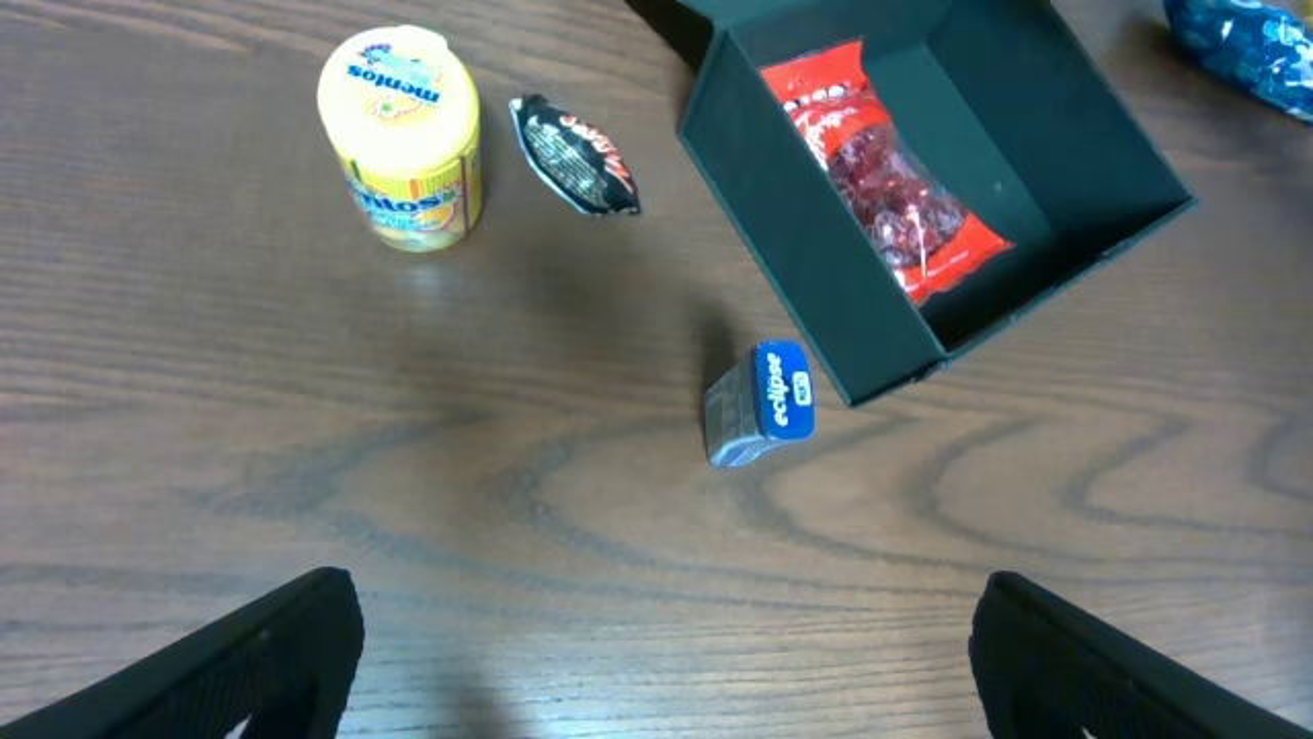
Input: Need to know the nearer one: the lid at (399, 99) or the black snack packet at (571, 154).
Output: The lid.
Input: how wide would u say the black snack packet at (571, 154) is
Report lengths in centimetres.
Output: 3.7 centimeters.
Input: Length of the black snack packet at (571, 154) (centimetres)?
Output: 8.0 centimeters.
